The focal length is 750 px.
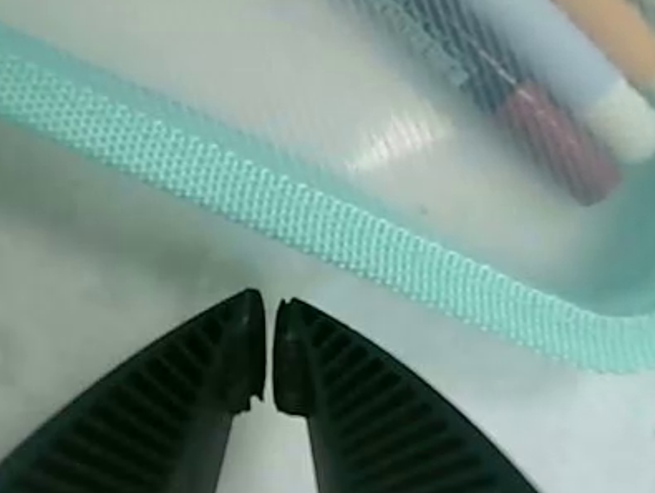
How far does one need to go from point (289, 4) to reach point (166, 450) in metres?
0.10

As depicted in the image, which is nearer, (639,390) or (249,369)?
(249,369)

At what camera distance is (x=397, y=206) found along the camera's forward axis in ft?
0.54

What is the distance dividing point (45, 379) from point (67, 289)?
0.060 ft

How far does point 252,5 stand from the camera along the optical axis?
0.15 metres

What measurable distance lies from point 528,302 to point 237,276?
0.193 feet

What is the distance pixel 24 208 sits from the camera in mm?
148

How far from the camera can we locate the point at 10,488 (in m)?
0.09

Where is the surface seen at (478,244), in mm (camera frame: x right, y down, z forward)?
(33, 0, 166)

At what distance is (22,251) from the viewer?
150 mm

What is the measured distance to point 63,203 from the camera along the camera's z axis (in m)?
0.15

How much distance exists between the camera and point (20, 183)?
0.484 ft

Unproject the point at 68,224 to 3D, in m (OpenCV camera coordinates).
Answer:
(-0.052, -0.004, 0.150)

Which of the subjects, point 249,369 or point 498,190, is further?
point 498,190

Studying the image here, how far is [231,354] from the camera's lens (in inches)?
4.48

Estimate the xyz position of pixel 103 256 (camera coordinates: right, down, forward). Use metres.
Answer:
(-0.046, 0.002, 0.153)

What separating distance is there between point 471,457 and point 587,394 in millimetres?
89

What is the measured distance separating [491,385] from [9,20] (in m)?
0.13

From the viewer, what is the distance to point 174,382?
106mm

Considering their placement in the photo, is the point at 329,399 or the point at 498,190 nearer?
the point at 329,399
